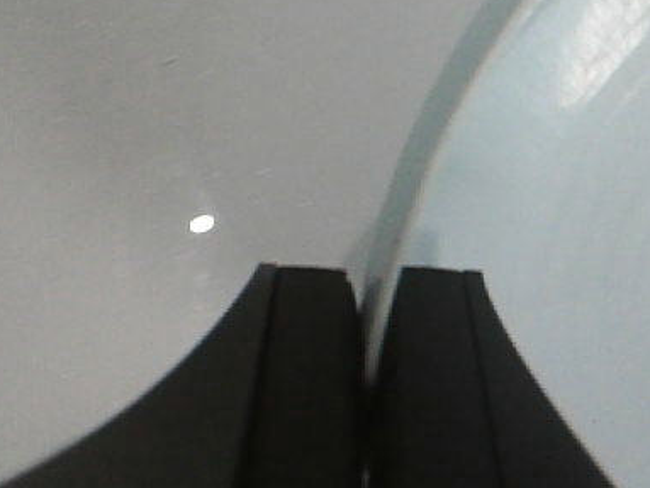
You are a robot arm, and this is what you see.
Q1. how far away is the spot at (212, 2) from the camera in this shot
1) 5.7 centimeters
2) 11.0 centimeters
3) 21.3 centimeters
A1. 3)

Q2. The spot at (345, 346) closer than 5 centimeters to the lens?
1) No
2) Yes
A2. 1)

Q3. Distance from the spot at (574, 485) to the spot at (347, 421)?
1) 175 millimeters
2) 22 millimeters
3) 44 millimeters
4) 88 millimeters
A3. 2)

